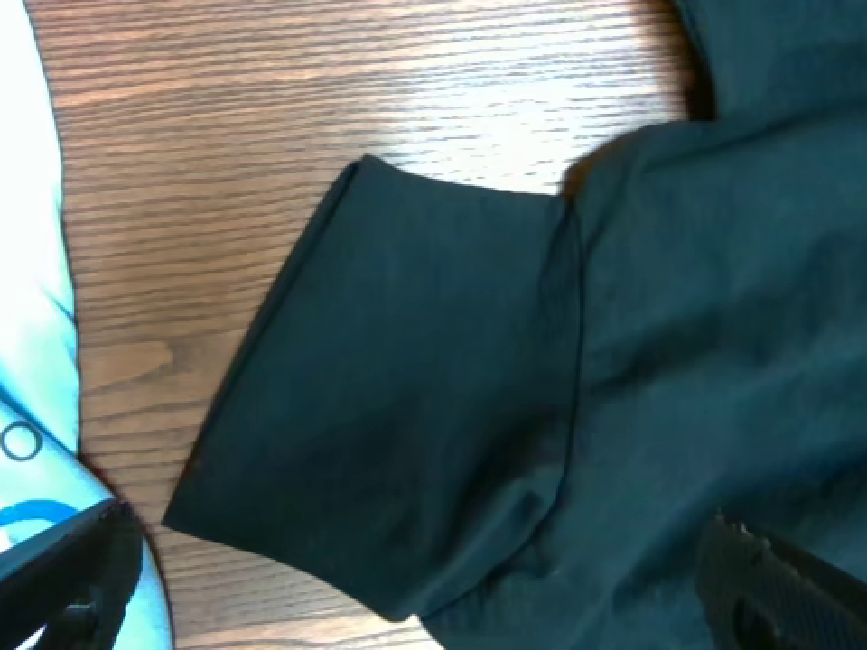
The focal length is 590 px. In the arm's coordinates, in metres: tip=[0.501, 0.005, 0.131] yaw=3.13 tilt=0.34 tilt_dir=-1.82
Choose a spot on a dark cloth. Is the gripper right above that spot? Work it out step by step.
Dark cloth: pixel (548, 376)
Spot straight below the gripper: (392, 369)
Gap right in the picture ≈ 0.059 m
Gap up in the picture ≈ -0.001 m
Picture right, in the arm's axes = (cos(yaw), sin(yaw)) = (cos(3.13), sin(3.13)) = (-1.000, 0.012)
Picture up, in the arm's axes = (-sin(yaw), cos(yaw)) = (-0.012, -1.000)
Move = gap right · picture right + gap up · picture up = 0.059 · (-1.000, 0.012) + (-0.001) · (-0.012, -1.000) = (-0.059, 0.002) m
Target = tip + move = (0.501, 0.005) + (-0.059, 0.002) = (0.442, 0.007) m
Distance to move = √((-0.059)² + 0.002²) = 0.059 m
Lined up (within 0.02 m)? 0.059 ≥ 0.02, so no
